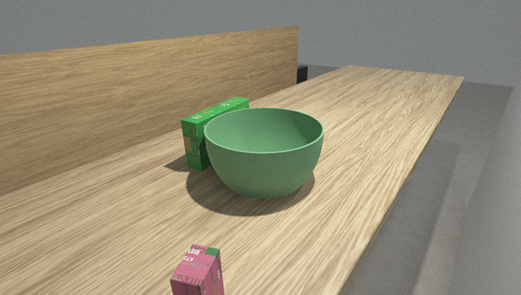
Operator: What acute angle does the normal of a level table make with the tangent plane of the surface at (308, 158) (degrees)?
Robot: 4
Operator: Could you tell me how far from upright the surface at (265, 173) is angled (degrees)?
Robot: 7
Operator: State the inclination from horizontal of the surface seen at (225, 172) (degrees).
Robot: 78
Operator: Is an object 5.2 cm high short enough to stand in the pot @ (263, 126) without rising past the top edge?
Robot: Yes
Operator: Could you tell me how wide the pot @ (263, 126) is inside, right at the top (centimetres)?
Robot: 19.6
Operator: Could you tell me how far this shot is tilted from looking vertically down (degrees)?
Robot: 64
